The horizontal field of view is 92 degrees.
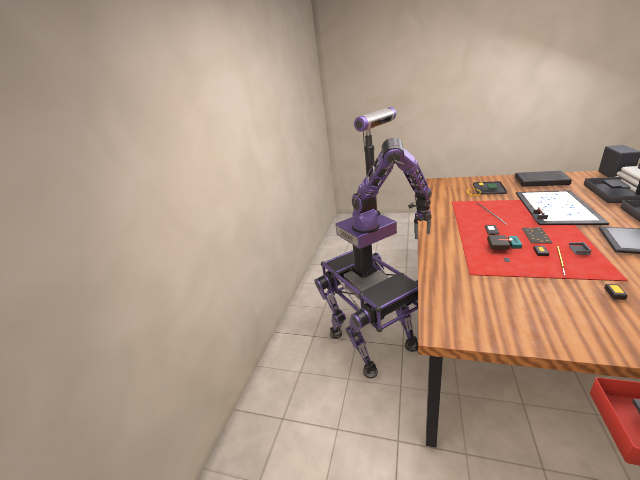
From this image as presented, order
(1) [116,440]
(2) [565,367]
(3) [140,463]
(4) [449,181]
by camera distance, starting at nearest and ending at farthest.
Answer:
(2) [565,367]
(1) [116,440]
(3) [140,463]
(4) [449,181]

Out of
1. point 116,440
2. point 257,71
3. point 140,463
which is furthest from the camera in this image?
point 257,71

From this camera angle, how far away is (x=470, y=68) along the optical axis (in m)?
3.092

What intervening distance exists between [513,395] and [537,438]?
0.755 feet

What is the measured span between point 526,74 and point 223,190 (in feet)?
10.226

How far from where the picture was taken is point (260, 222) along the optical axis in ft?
7.130

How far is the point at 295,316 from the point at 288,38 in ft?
7.608

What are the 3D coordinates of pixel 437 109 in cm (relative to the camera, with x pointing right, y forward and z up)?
(126.1, 334.0, 140.1)

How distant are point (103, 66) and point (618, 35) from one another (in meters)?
3.903

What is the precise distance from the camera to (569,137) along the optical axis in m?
3.154

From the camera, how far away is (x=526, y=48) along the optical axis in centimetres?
290.8

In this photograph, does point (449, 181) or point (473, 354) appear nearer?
point (473, 354)

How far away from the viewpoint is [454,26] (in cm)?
296.7

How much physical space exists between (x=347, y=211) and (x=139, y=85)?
10.446 ft

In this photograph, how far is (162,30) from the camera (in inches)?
52.03

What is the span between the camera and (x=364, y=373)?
1.949 meters

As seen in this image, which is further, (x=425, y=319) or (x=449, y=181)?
(x=449, y=181)

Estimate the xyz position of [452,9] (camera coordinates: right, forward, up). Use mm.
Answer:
(1239, 2911, 2156)

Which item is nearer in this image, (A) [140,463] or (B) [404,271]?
(A) [140,463]

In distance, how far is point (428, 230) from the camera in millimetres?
1751

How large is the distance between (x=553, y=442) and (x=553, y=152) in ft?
9.504

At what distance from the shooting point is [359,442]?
1.613 metres

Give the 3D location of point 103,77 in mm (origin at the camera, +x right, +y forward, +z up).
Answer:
(-748, 1075, 561)
